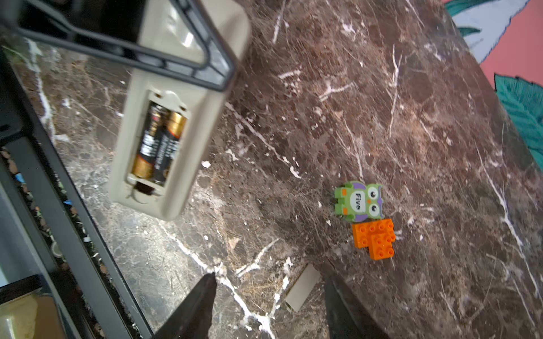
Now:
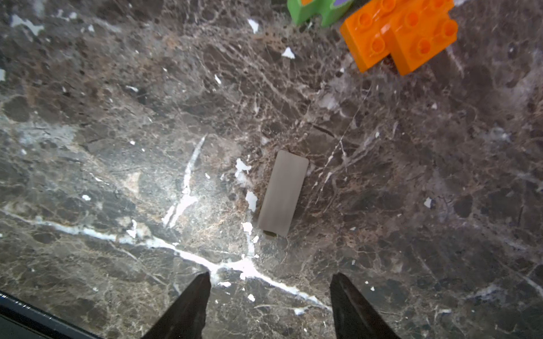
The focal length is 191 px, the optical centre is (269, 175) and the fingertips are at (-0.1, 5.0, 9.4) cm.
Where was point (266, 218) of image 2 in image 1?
[291, 297]
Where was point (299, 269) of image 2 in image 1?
[292, 338]
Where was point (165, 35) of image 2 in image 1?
[284, 189]
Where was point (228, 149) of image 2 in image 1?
[286, 250]
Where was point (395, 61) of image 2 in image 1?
[369, 251]
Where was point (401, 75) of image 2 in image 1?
[370, 258]
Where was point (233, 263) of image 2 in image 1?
[259, 316]
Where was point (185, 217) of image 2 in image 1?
[248, 274]
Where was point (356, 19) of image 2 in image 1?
[359, 227]
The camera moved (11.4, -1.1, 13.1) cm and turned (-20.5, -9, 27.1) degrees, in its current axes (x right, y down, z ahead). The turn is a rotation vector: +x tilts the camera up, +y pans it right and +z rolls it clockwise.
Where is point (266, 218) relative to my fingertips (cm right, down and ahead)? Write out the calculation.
In image 1: (291, 297)
Lens distortion: small
With the camera's turn undone = (291, 297) rotated by (20.5, 9, -27.1) degrees = (351, 194)
Shift in x = 351 − 266 = 85 px
Pixels from centre = 351 − 269 = 82 px
Depth = (focal length × move right − pixels from centre × move ahead) / shift = (191 × 11.4 − 82 × 13.1) / 85 = (2177.4 − 1074.2) / 85 = 1103.2 / 85 = 13.0 cm
Right of the camera = (x − centre x) × depth / focal length = (266 − 269) × 13.0 / 191 = -0.2 cm
Down from the camera = (y − centre y) × depth / focal length = (218 − 175) × 13.0 / 191 = 2.9 cm
Offset = (right, down, depth) − fingertips = (-0.2, 2.9, 13.0) − (-0.1, 5.0, 9.4) = (-0.1, -2.1, 3.6) cm
Would the fingertips close on that exact spot? no
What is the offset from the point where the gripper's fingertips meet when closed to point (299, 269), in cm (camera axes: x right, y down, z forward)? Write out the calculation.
In image 1: (292, 338)
Lens distortion: small
With the camera's turn undone = (292, 338) rotated by (20.5, 9, -27.1) degrees = (364, 222)
Shift in x = 364 − 299 = 65 px
Pixels from centre = 364 − 269 = 95 px
Depth = (focal length × move right − pixels from centre × move ahead) / shift = (191 × 11.4 − 95 × 13.1) / 65 = (2177.4 − 1244.5) / 65 = 932.9 / 65 = 14.4 cm
Right of the camera ≈ 2.3 cm
Down from the camera ≈ 6.7 cm
Offset = (right, down, depth) − fingertips = (2.3, 6.7, 14.4) − (-0.1, 5.0, 9.4) = (2.4, 1.7, 5.0) cm
Would the fingertips close on that exact spot? no
